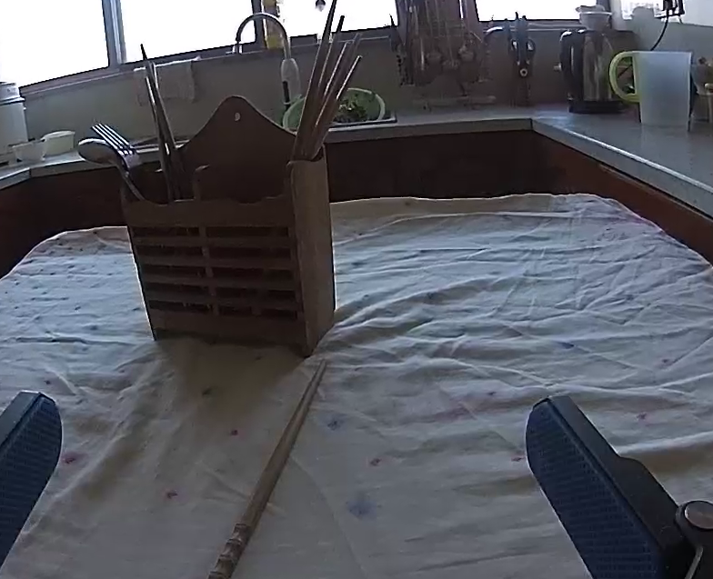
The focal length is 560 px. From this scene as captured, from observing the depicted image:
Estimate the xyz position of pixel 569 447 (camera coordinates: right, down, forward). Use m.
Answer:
(0.040, 0.030, 0.096)

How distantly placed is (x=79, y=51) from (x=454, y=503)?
2.399 m

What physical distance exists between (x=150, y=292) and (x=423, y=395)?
0.766ft

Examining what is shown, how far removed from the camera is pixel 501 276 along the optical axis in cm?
50.9

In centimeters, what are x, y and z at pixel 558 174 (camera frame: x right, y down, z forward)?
(44.5, -23.8, 114.8)

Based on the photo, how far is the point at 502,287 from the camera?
0.486 meters

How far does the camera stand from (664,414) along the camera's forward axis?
0.286 meters

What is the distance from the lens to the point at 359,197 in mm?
1427

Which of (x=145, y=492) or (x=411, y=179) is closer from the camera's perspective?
(x=145, y=492)

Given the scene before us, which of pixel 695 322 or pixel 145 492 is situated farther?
pixel 695 322

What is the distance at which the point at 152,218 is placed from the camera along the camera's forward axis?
0.403 metres

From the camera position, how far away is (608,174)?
0.856 meters

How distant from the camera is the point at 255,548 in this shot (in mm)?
232

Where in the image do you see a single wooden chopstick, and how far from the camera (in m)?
(251, 504), 0.259 m

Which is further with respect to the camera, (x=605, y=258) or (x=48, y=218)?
(x=48, y=218)

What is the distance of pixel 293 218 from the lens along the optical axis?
14.57 inches

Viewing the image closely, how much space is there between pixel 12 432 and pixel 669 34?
1.875m

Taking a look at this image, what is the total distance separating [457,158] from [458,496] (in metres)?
1.213
